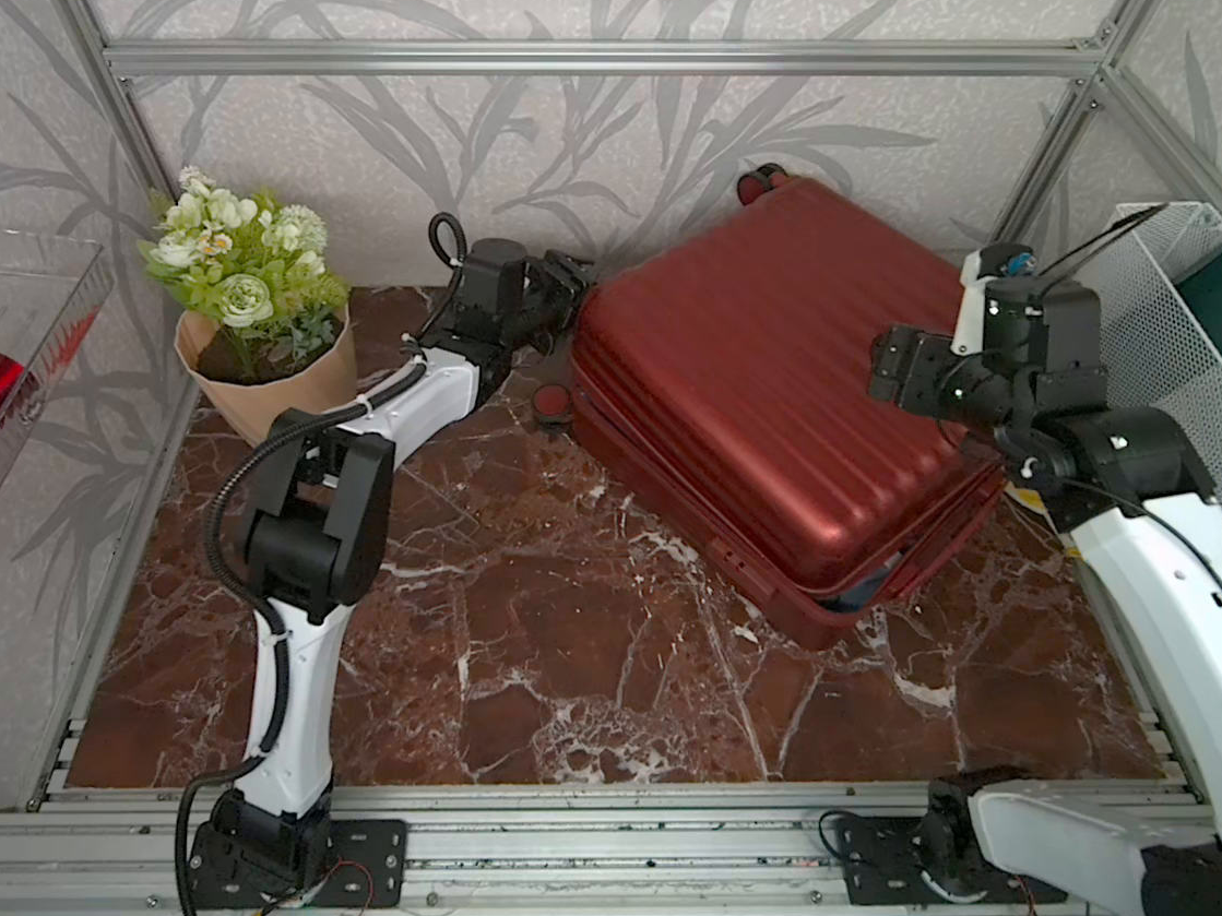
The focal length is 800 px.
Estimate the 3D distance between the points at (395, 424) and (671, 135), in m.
0.636
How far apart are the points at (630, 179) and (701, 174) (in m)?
0.099
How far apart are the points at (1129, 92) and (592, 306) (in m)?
0.674
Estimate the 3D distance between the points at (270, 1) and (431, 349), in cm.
49.2
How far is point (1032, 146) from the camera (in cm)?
108.5
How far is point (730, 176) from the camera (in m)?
1.130
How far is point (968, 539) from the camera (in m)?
0.873
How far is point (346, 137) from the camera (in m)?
1.066
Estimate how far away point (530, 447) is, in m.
1.056
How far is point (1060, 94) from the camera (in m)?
1.020
